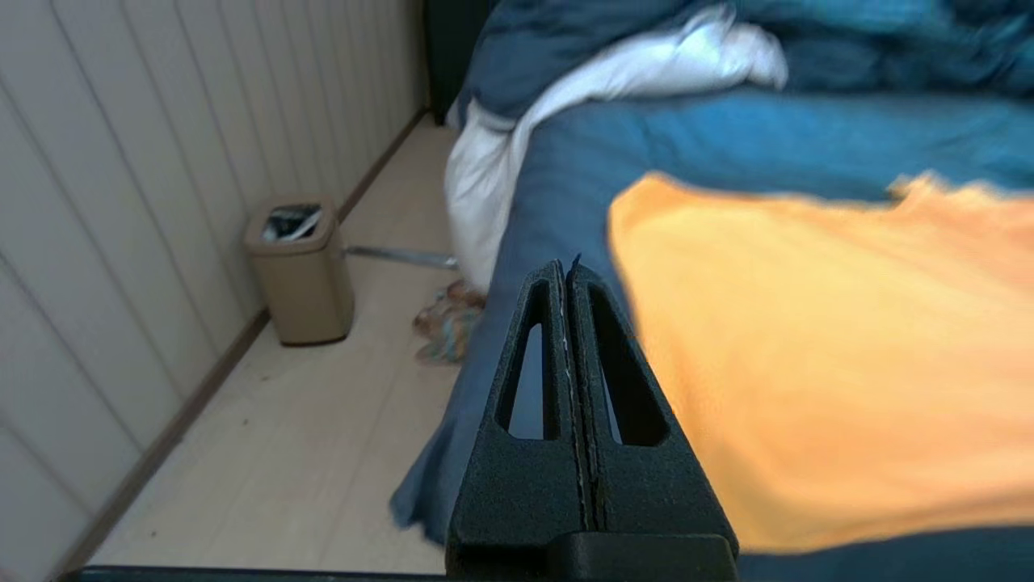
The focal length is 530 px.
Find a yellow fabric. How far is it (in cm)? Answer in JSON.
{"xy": [834, 318], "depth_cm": 47.0}
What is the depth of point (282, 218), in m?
1.104
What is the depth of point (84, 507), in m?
0.814
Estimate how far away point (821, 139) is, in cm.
79.4
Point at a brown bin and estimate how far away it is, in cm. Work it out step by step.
Position in the image: (300, 265)
Opposite edges: (284, 197), (314, 343)
Apparent span = √((314 − 284)² + (343 − 197)²) = 149 px
Actual span ≈ 32.0 cm
Distance = focal length × actual span / apparent span = 530 × 32.0 / 149 = 113.8 cm
